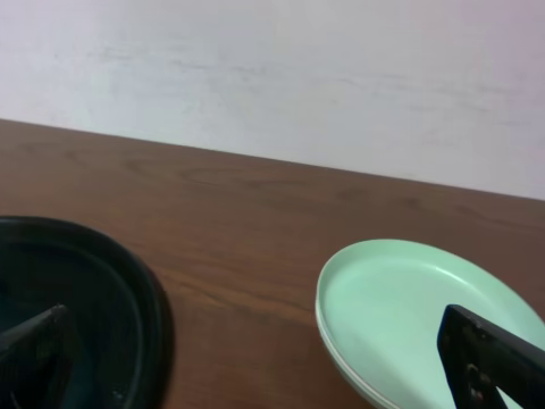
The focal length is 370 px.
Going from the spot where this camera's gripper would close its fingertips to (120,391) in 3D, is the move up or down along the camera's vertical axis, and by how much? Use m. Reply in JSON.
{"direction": "down", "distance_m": 0.096}

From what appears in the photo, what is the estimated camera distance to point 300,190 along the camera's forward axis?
21.21 inches

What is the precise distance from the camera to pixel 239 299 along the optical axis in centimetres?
34.0

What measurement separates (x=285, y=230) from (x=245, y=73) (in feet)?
0.876

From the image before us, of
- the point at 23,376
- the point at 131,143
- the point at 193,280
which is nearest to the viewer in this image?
the point at 23,376

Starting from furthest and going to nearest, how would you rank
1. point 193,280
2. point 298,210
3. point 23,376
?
point 298,210 > point 193,280 > point 23,376

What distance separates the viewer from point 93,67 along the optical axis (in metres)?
0.603

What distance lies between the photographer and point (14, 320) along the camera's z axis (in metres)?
0.291

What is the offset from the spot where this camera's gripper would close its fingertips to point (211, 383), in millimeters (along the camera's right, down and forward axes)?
(-39, 96, 171)

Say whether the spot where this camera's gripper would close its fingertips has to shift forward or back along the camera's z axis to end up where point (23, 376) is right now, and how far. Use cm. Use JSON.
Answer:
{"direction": "back", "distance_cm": 2.1}

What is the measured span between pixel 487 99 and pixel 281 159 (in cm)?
31.2

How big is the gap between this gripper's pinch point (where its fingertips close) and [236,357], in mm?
211

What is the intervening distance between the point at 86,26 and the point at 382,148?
511 millimetres

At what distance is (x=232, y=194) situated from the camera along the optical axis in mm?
511

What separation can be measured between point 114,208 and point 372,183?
378 mm

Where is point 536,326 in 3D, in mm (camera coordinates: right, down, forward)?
(215, 100, 311)

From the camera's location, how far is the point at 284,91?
0.569 m

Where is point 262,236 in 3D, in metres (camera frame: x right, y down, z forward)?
(-0.012, 0.038, 0.431)

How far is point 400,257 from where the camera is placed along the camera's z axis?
14.85 inches

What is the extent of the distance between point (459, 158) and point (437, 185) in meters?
0.051

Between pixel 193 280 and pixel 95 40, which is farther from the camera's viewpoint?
pixel 95 40

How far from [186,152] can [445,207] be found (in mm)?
413

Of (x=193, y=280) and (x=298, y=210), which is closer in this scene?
(x=193, y=280)

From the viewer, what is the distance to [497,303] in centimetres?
33.8

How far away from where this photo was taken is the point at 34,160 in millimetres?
553

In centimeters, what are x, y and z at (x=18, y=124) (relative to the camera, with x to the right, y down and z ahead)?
(-49.5, -15.6, 68.3)

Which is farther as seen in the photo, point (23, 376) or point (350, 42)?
point (350, 42)
